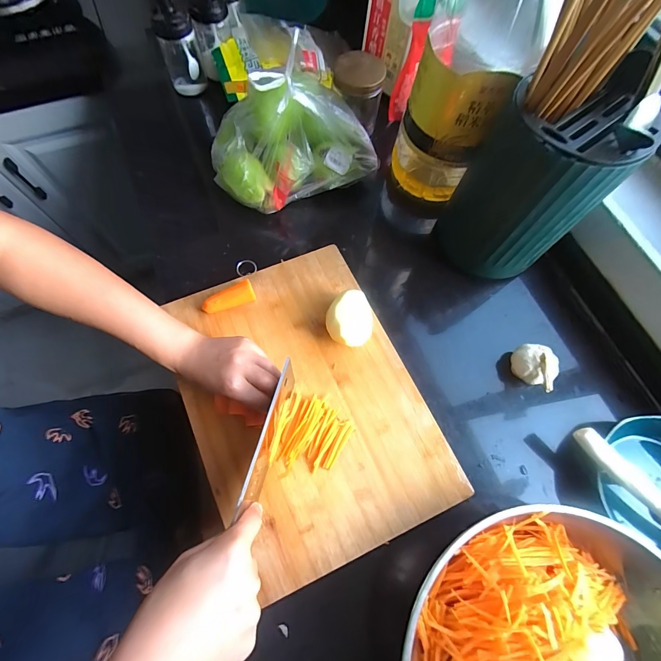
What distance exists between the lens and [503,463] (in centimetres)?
42.6

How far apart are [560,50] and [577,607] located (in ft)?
1.701

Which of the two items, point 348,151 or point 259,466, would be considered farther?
point 348,151

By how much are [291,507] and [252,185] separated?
428 millimetres

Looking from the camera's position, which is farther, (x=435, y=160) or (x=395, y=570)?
(x=435, y=160)

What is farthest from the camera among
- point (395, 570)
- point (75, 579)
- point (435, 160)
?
point (435, 160)

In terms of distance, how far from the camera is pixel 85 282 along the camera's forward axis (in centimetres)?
32.8

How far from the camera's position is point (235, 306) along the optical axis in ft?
1.450

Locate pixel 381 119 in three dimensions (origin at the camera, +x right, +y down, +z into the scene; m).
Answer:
(0.091, -0.389, 0.625)

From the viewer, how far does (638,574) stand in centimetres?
35.9

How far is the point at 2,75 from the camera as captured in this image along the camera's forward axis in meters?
0.630

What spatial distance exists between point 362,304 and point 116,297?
0.279 metres

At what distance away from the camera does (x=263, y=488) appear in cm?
37.3

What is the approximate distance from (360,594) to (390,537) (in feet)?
0.493

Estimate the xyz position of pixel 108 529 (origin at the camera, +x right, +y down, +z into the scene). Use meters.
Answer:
(-0.276, 0.247, 0.397)

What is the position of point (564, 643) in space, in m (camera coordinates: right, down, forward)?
(0.209, 0.281, 0.304)

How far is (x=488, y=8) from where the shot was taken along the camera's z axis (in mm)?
413

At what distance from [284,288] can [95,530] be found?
0.368 metres

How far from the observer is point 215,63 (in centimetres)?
55.3

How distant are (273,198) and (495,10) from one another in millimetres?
347

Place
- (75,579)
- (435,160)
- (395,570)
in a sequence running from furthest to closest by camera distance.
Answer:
(435,160) → (395,570) → (75,579)

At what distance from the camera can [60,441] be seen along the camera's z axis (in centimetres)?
38.5

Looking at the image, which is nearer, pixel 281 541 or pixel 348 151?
pixel 281 541
